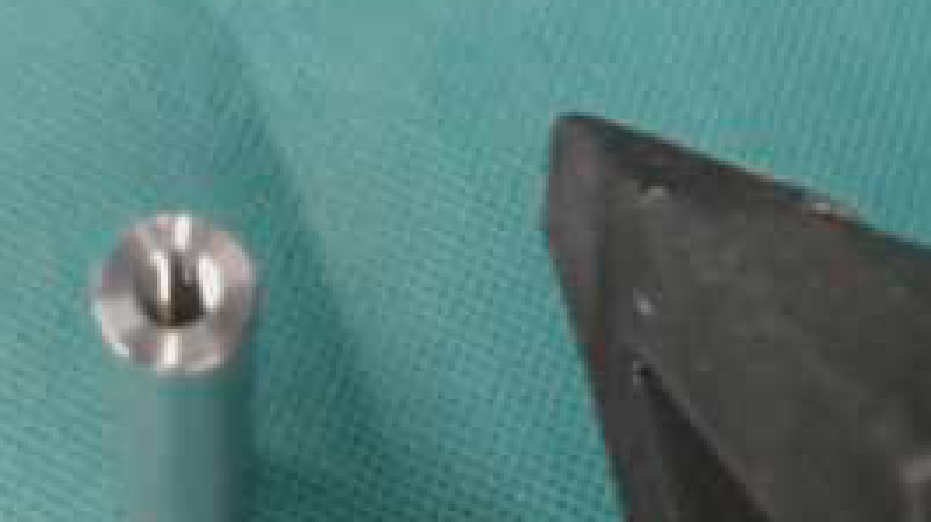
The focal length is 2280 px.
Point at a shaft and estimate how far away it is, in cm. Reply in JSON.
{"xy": [176, 390], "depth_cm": 16.4}
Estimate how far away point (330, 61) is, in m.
0.224
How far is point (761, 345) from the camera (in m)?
0.118
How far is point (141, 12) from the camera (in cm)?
22.6
